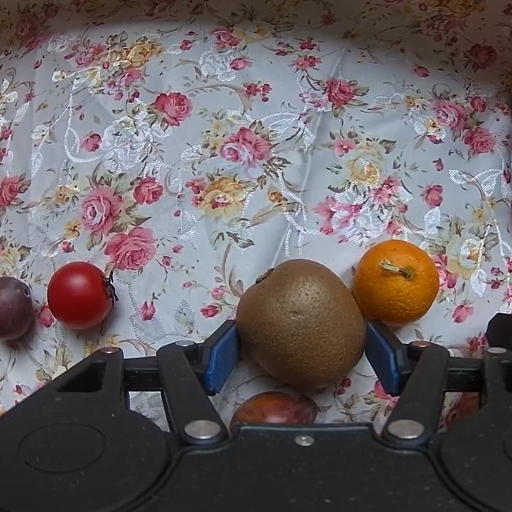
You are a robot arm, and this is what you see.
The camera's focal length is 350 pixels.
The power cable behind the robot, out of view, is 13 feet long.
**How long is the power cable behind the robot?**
13 feet

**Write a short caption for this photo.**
Robot gripper among fruit on floral cloth

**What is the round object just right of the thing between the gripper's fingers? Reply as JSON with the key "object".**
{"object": "small orange citrus fruit with a stem"}

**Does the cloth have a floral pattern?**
Yes, it does.

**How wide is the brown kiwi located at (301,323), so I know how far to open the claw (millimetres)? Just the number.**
47

